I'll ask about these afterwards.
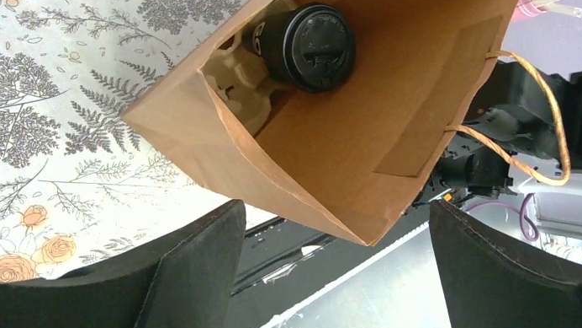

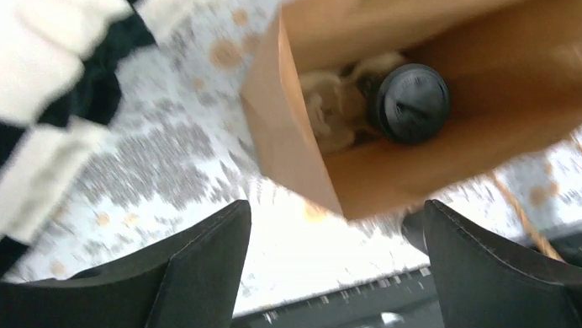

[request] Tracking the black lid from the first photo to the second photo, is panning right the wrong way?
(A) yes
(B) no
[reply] B
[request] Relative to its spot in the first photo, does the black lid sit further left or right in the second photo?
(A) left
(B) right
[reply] B
